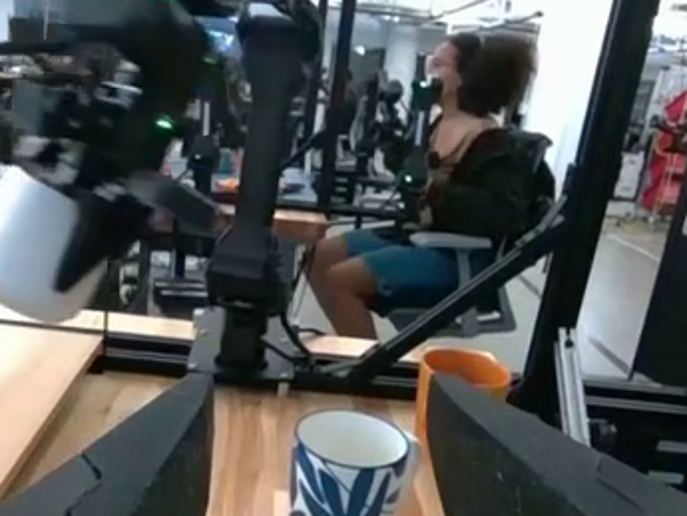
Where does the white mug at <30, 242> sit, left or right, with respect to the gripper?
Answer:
left
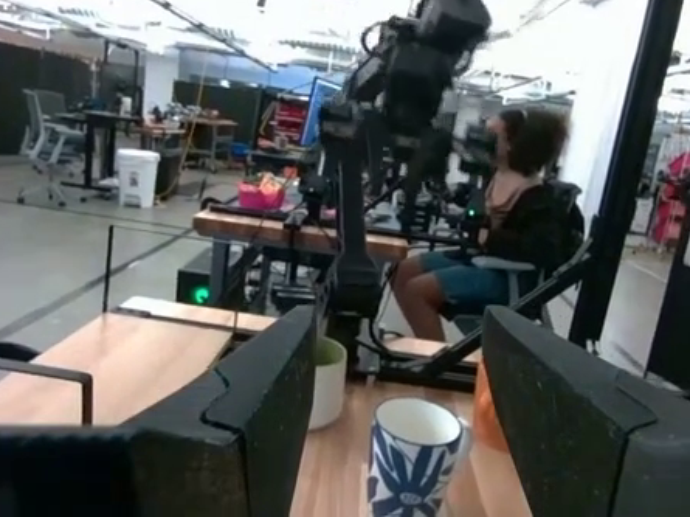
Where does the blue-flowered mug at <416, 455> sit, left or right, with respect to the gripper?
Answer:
right
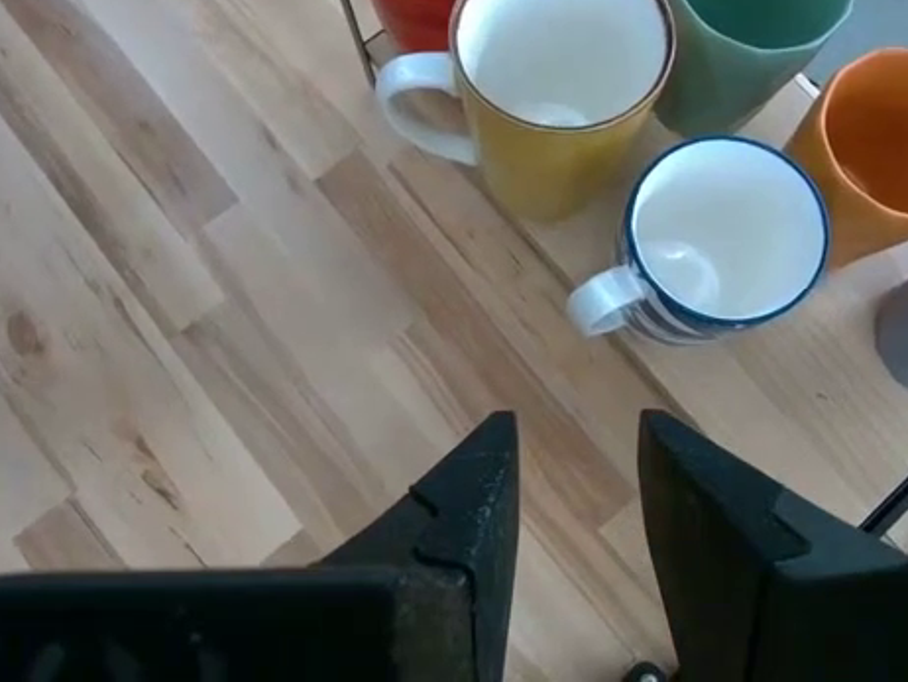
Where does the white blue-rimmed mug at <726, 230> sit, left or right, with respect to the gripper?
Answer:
right
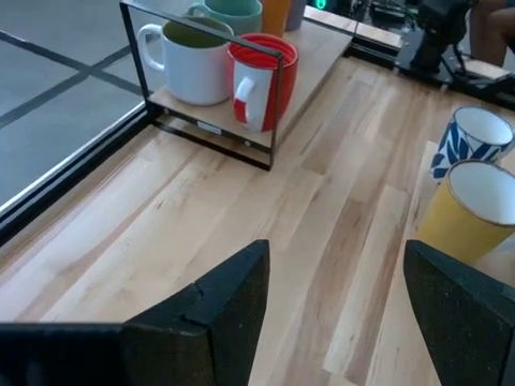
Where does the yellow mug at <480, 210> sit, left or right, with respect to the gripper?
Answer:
right
